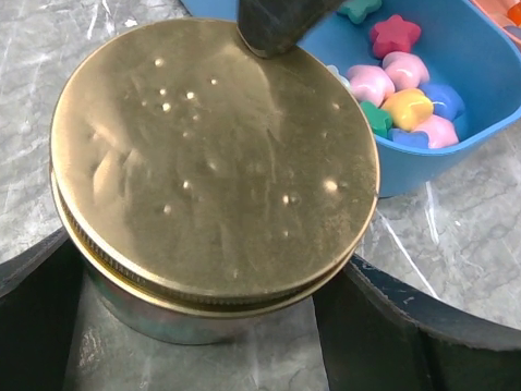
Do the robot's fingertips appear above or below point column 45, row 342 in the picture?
The robot's fingertips appear above point column 45, row 342 in the picture.

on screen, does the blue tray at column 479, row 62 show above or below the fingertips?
In the picture, the blue tray at column 479, row 62 is above the fingertips.

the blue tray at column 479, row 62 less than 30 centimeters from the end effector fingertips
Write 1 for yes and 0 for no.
1

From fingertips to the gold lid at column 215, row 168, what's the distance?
The gap is 2 inches.

